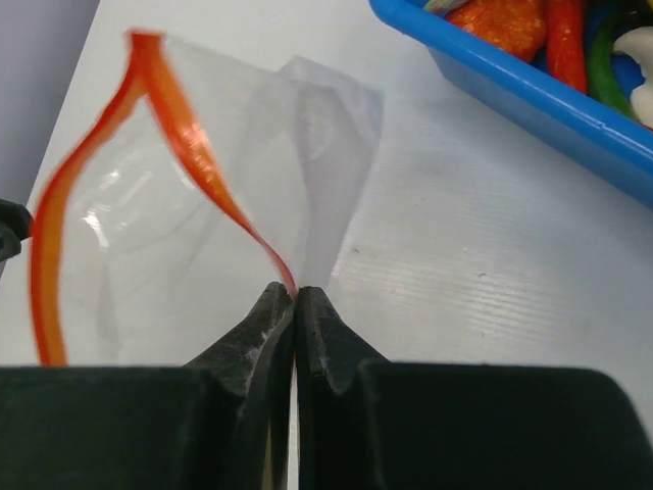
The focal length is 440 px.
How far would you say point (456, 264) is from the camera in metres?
0.366

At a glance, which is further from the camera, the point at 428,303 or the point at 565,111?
the point at 428,303

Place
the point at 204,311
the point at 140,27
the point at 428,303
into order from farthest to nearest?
the point at 140,27 → the point at 204,311 → the point at 428,303

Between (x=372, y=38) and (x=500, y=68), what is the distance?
22.3cm

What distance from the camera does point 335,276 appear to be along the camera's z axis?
404 millimetres

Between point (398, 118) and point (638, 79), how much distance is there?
0.182 metres

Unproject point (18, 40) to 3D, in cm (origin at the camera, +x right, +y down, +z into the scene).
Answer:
(-43.9, -29.2, 59.6)

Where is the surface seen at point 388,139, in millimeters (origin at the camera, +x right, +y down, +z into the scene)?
(57, -99, 414)

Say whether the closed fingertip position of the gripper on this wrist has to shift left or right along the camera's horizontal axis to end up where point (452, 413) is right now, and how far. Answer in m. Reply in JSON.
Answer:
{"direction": "right", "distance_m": 0.020}

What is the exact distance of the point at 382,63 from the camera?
0.435 metres

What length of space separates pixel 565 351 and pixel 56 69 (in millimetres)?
754

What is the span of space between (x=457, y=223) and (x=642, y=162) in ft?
0.522

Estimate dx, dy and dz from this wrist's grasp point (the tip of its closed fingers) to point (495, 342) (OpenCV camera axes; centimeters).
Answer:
(13.9, 5.7, 19.4)

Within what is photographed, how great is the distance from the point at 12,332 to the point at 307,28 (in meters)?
0.535

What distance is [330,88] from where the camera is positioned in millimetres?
452

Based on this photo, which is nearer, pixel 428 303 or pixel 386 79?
pixel 428 303

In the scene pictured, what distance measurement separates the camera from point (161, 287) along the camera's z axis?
427 millimetres

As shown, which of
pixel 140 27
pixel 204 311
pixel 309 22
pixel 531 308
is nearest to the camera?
pixel 531 308

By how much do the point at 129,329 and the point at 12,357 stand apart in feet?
0.827

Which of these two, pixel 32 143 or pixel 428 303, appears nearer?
pixel 428 303

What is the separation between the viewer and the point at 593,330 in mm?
322

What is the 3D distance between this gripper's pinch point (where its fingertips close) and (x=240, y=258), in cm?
27.3

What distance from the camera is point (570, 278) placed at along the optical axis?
13.14 inches

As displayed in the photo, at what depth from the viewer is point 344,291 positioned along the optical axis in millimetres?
398

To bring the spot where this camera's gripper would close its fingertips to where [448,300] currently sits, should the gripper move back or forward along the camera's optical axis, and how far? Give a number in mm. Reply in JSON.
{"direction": "forward", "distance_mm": 214}

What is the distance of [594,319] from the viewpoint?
32.3 centimetres

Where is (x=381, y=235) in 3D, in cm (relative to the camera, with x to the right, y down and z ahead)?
(4.8, -0.9, 39.6)
